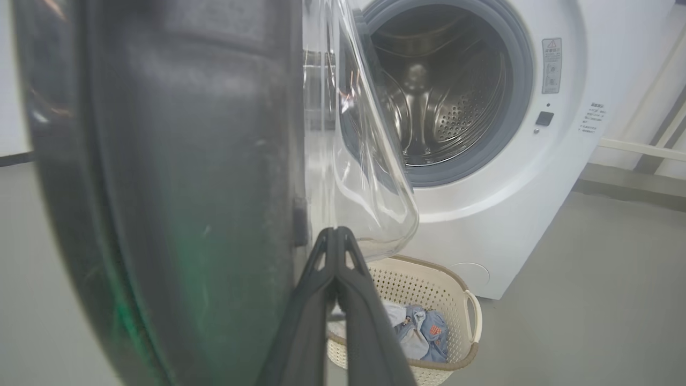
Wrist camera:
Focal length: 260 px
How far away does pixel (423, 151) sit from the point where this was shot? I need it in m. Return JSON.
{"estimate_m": 0.523}
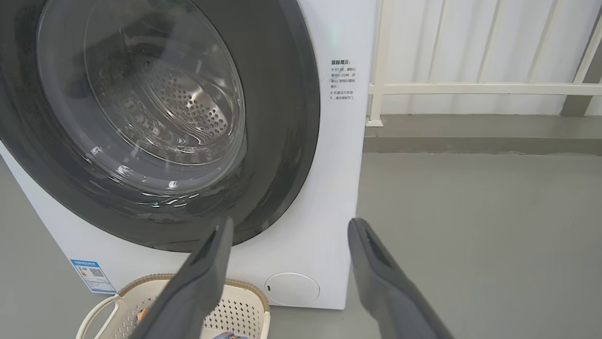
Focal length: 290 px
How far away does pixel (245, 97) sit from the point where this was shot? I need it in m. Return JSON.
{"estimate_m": 0.352}
